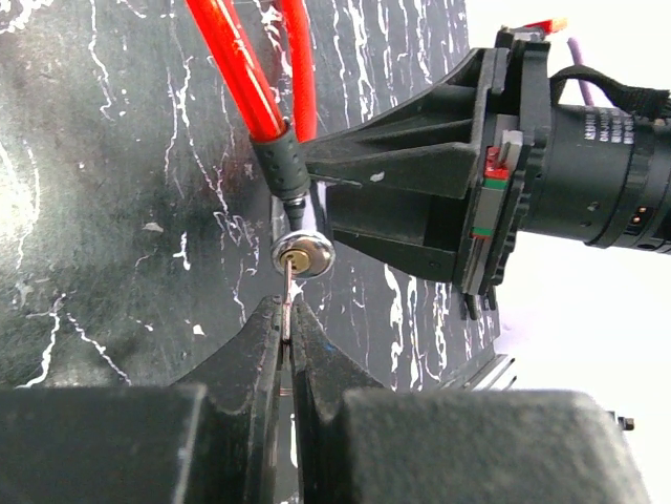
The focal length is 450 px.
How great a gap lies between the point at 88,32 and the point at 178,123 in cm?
4.9

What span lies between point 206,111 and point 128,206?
66 millimetres

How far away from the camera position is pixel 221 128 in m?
0.22

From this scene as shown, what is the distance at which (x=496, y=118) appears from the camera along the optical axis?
0.612 ft

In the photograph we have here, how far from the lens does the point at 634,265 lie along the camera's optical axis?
648 millimetres

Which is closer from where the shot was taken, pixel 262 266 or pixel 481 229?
pixel 481 229

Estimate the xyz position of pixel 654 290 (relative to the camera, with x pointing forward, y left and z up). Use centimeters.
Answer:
(63.8, -42.2, -5.1)

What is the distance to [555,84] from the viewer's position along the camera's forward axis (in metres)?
0.20

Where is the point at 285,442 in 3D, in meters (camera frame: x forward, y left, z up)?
(0.238, 0.027, -0.101)

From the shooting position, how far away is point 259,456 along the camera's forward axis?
60mm

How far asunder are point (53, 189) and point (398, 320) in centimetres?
29.0

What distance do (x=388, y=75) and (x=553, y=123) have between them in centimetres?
25.5

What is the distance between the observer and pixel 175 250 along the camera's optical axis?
18.7 centimetres

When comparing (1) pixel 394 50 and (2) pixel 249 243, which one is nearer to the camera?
(2) pixel 249 243

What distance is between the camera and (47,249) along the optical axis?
0.14 meters

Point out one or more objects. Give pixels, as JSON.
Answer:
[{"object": "key", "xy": [286, 297]}]

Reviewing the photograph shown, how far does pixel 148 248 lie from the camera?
0.17 metres

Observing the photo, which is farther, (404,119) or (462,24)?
(462,24)
